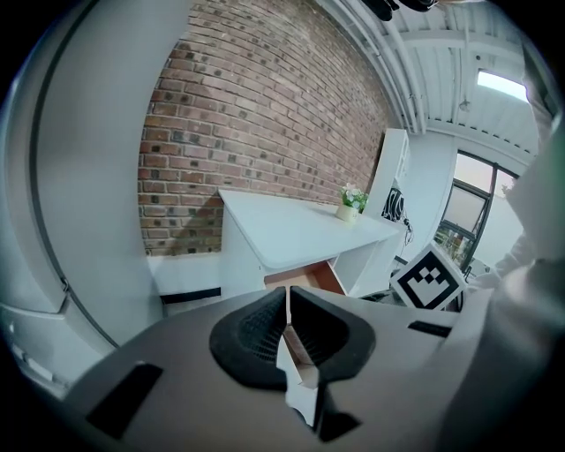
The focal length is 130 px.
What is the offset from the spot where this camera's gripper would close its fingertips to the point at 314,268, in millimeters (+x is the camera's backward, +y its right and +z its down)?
(-404, 117, 121)

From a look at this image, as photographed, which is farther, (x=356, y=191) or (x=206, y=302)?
(x=206, y=302)

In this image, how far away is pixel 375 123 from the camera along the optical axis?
1135mm

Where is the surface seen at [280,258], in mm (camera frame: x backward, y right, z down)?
(-227, -6, 57)

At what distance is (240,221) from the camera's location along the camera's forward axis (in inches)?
13.14

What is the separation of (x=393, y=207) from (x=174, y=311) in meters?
2.208

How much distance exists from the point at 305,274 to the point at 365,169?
1.503 meters

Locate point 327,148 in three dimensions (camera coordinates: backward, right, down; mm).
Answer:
(-919, 335, -590)

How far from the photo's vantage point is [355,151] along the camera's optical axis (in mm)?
1122

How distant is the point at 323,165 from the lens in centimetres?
97.1

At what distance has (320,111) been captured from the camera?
747 millimetres

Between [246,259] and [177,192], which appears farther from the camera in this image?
[177,192]

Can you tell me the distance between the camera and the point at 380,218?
1.404m

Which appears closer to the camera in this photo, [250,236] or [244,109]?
[250,236]

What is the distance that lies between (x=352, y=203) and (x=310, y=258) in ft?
1.512

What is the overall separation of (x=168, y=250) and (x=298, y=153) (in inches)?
38.29

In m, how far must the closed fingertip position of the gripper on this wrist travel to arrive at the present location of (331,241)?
0.275

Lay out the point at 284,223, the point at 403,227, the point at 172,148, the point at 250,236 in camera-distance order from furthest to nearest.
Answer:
1. the point at 403,227
2. the point at 172,148
3. the point at 284,223
4. the point at 250,236

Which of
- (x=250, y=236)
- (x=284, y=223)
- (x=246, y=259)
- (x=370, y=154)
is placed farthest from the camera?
(x=370, y=154)

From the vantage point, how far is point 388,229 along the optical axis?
780mm

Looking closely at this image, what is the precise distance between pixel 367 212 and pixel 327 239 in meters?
1.533

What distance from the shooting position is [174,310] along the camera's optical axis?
61.3cm

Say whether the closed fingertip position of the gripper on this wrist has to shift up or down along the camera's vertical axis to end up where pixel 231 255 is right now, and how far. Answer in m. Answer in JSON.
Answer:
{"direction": "down", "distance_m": 0.064}

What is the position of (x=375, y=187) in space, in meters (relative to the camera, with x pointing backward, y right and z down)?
(-1.434, 1.141, -0.470)

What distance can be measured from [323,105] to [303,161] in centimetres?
45.7

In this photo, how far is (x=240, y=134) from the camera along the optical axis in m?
0.578

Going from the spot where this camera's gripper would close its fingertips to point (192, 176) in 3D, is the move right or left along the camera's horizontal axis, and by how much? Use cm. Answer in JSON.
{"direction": "left", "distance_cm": 43.5}
